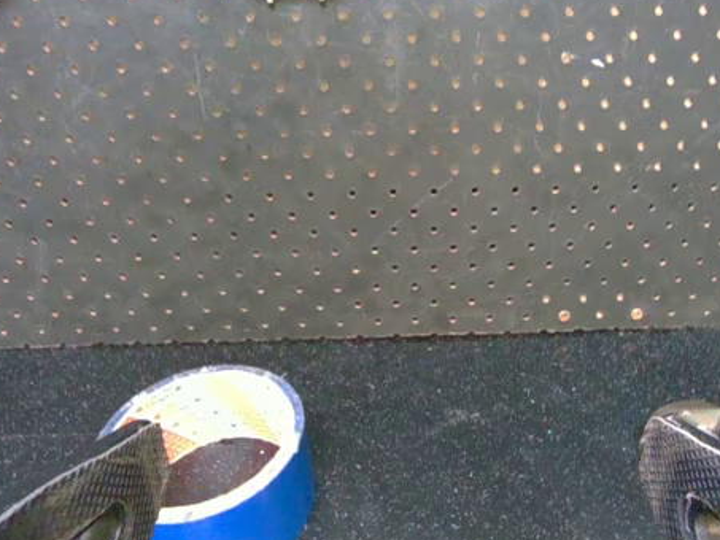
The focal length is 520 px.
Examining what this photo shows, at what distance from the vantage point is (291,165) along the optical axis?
1.094 feet

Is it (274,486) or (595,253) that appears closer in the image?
(274,486)

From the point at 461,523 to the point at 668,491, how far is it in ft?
0.631

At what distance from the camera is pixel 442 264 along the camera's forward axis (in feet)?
1.173

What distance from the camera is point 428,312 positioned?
0.374 m

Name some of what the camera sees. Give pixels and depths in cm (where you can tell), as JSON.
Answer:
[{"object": "hammer", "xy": [703, 415]}, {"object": "blue tape roll", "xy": [218, 453], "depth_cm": 30.2}]

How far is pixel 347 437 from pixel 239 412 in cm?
6.4

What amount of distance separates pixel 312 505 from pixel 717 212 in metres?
0.318

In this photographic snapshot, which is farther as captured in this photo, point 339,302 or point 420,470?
point 339,302

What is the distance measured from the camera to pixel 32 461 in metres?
0.312

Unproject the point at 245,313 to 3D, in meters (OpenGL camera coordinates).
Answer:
(-0.080, -0.031, -0.378)

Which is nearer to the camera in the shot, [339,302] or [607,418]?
[607,418]

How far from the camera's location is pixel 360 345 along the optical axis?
0.382 metres

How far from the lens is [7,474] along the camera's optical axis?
30.5 centimetres

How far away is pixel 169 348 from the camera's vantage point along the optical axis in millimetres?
390

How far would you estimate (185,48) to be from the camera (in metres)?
0.308

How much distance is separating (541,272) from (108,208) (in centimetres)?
29.2

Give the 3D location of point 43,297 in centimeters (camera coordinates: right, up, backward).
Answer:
(-21.9, -1.9, -38.1)
